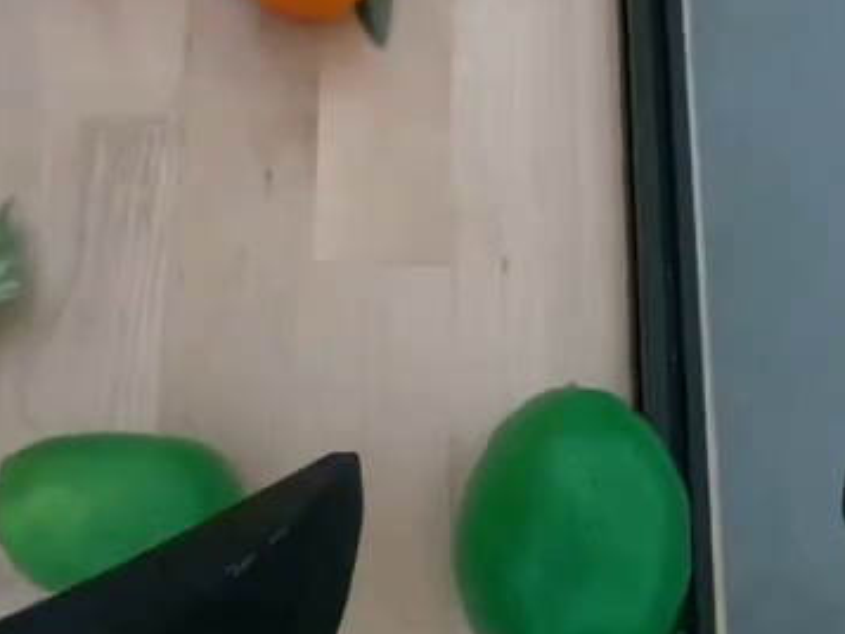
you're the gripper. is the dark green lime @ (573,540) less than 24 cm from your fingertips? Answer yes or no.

Yes.

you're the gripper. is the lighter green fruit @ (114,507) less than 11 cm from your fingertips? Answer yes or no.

No.

